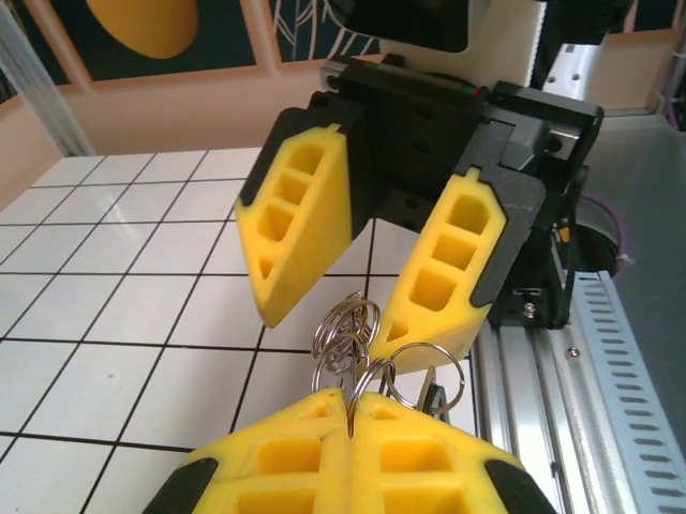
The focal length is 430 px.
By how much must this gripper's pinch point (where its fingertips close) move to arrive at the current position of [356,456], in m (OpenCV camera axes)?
(0.001, -0.004, -0.029)

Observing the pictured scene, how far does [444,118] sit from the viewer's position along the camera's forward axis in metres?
0.137

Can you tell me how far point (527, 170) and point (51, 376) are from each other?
476 mm

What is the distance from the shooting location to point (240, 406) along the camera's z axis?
14.58 inches

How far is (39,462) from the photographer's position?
0.357m

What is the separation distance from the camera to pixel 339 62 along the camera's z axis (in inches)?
6.02

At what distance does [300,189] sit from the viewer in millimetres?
136

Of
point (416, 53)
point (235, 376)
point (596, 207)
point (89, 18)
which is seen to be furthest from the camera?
point (89, 18)

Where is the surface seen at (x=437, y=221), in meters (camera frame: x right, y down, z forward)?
(0.027, -0.011, 0.120)

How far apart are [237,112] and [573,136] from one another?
693mm

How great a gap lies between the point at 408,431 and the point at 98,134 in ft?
3.022

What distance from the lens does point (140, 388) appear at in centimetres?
39.7

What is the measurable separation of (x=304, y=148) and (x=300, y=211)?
0.022 m

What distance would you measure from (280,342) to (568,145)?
13.09 inches

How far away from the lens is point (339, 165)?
138 mm

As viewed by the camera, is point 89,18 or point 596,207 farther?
point 89,18

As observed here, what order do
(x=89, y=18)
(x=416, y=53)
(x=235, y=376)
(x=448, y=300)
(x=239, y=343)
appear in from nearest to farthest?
(x=448, y=300) → (x=416, y=53) → (x=235, y=376) → (x=239, y=343) → (x=89, y=18)

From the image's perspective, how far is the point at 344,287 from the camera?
45.5cm

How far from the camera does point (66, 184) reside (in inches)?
27.64

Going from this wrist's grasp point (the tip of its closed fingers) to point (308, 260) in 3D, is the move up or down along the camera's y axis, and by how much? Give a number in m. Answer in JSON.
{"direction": "up", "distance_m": 0.034}

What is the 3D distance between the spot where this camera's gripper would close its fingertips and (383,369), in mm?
23

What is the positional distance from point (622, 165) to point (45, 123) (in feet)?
3.105

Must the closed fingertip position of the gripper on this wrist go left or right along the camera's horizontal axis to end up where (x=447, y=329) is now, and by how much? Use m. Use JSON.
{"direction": "right", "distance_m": 0.027}

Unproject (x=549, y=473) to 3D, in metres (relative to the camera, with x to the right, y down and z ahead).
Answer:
(0.149, 0.154, 0.300)

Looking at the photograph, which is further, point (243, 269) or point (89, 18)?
point (89, 18)

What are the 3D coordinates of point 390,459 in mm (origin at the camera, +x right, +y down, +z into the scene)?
(9, 35, 73)

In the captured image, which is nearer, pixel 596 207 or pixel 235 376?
pixel 235 376
